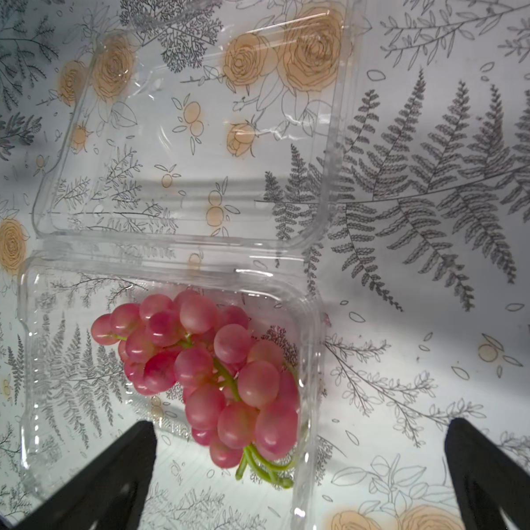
the lid at (200, 135) z-depth ... 0.180 meters
the container at (153, 214) left or right of hand ... left
shift to point the gripper at the lid at (200, 135) ... 0.060 meters to the left, 0.074 meters up
remaining end effector advance to the container at (153, 214) ... 0.128 meters
